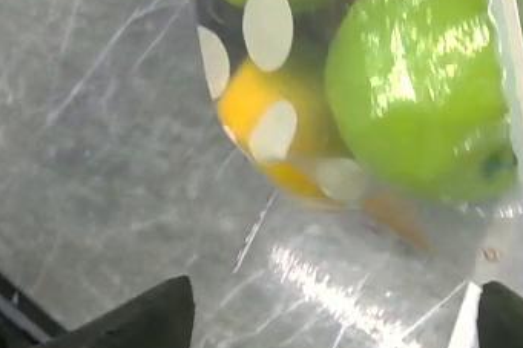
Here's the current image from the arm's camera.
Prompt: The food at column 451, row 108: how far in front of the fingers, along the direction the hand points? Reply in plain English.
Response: The axial distance from the jaws to the food at column 451, row 108 is 5.4 cm.

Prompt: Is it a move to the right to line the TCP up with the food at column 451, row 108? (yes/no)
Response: Yes

